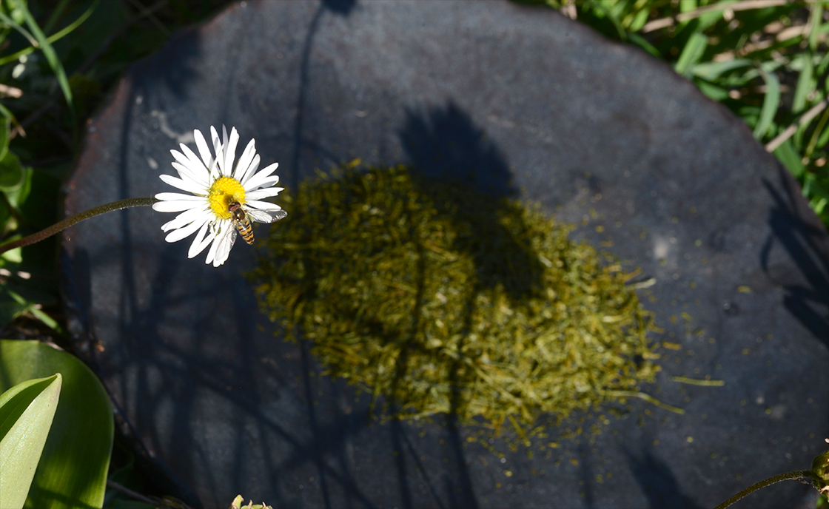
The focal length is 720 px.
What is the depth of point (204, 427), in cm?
16.7
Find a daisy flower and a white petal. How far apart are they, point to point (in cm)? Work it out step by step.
Daisy flower: pixel (217, 196), depth ≈ 12.3 cm
White petal: pixel (230, 150), depth ≈ 12.3 cm
Gap in the image plane ≈ 0.8 cm
Depth gap = 12.3 − 12.3 = 0.0 cm
Total distance = √(gap in the image plane² + depth gap²) = √(0.8² + 0.0²) = 0.8 cm
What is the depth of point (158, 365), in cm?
16.9
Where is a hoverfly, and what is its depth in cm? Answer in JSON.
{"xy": [254, 215], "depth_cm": 12.3}
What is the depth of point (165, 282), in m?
0.177
